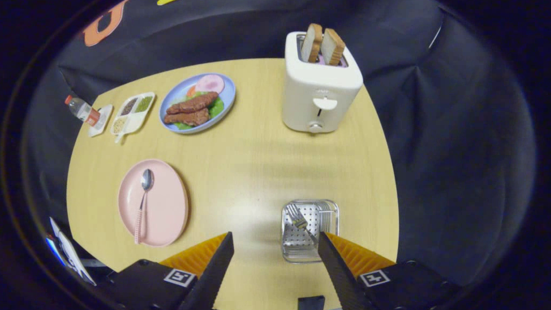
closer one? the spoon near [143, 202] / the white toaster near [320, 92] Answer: white toaster
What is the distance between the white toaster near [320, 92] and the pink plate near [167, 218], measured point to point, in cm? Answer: 39.0
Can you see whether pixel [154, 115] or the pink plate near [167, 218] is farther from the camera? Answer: pixel [154, 115]
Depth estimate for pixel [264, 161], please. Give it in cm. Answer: 34.4
